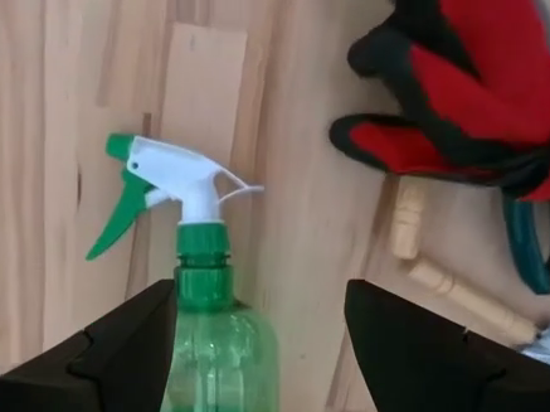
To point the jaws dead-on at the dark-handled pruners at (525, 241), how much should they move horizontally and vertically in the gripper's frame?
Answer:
16.3 centimetres to the right; 3.1 centimetres down
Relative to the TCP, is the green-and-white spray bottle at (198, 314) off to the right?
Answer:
No
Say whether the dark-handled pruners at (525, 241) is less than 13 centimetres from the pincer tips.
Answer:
No
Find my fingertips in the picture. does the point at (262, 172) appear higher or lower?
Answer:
Higher
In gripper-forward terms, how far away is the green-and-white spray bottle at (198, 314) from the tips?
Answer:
9.1 centimetres
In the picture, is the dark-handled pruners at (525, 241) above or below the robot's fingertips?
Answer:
Above
